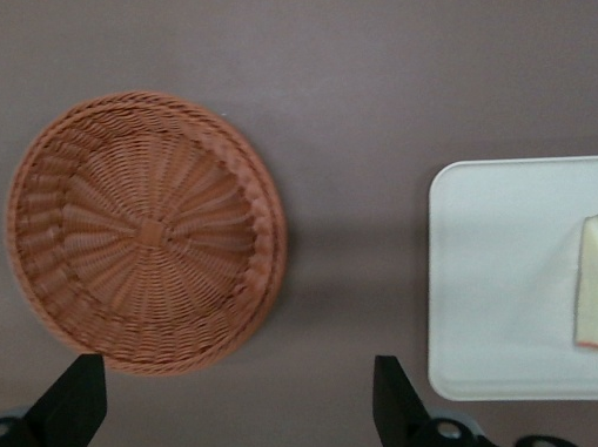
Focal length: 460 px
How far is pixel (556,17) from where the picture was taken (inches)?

18.0 inches.

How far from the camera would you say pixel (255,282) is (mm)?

473 millimeters.

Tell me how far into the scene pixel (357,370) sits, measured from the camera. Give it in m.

0.526 meters.

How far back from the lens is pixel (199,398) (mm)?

539 millimeters.

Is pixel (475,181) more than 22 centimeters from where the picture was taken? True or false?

True.

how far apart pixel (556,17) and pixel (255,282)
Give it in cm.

40.1 centimeters.

